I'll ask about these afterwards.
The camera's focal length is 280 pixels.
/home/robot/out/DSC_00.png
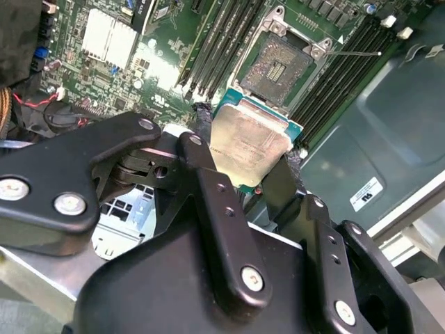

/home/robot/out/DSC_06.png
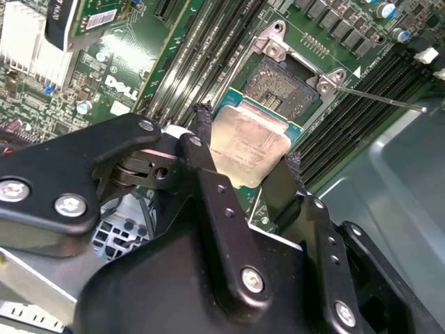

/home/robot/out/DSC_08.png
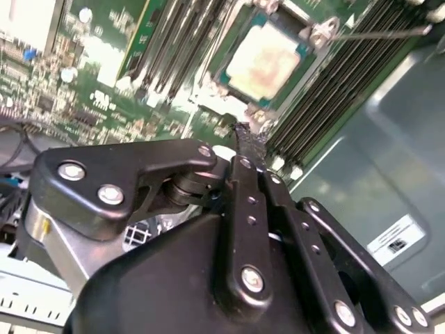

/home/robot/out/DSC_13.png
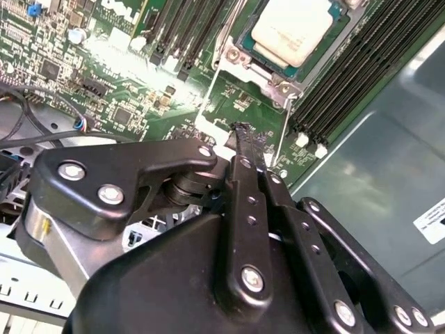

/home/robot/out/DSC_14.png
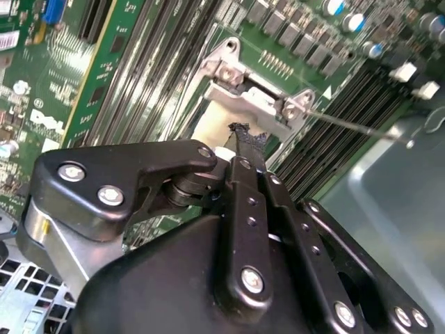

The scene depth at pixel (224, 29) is 14.7 cm.
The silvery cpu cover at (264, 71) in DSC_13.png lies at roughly 19.8 cm from the camera.
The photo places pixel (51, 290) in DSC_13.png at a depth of 20.9 cm.
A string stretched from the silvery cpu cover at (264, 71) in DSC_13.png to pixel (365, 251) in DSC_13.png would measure 13.9 cm.
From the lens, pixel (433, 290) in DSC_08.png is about 12.3 cm away.
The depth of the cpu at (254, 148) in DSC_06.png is 14.5 cm.
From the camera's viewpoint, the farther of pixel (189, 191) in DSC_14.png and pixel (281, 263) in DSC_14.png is pixel (189, 191) in DSC_14.png.
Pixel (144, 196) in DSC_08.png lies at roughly 9.7 cm from the camera.
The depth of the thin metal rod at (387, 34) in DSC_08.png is 19.5 cm.
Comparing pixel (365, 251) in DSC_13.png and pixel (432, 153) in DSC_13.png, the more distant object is pixel (432, 153) in DSC_13.png.
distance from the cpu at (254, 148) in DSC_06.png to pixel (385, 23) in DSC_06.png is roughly 12.5 cm
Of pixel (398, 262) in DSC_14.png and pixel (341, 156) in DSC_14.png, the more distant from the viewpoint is pixel (341, 156) in DSC_14.png.
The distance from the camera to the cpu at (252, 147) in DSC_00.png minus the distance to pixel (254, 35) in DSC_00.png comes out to -11.5 cm.
